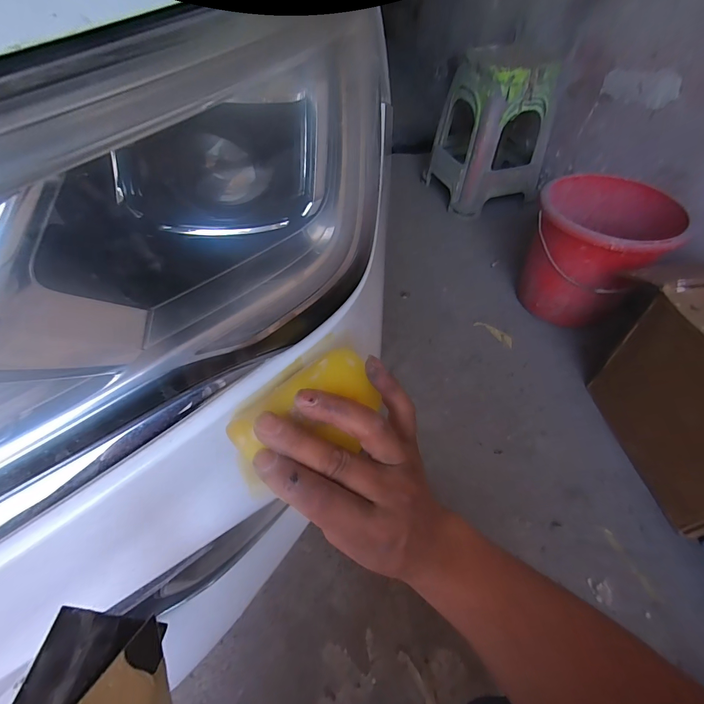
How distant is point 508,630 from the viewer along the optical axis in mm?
234

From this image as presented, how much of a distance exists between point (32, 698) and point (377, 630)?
63.3cm

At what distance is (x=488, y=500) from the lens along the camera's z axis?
0.766m

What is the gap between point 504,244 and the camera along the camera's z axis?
1433mm

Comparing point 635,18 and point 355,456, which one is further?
point 635,18

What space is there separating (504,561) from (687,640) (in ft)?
2.348

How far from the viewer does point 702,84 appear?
96.1cm

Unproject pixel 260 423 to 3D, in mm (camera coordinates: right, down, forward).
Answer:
(-52, 41, 206)

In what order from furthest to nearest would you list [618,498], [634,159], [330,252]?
[634,159], [618,498], [330,252]

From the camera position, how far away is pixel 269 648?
1.931 ft

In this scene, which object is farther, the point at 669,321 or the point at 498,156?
the point at 498,156

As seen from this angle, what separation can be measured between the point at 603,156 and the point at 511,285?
1.957 ft

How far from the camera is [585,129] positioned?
1.342m

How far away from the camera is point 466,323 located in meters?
1.150

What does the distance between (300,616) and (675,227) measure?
4.193ft

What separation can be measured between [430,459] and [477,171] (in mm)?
1151

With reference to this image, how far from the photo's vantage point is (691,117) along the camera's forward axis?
1.000 meters

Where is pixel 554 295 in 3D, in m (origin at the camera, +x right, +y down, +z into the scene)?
(0.597, -0.167, 1.067)

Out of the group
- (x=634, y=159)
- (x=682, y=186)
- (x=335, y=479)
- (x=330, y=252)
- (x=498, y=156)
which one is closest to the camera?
(x=335, y=479)

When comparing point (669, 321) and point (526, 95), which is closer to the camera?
point (669, 321)

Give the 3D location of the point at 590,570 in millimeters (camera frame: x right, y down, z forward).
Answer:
(464, 426, 703)

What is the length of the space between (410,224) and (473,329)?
530 mm

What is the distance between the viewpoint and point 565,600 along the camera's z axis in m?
0.258
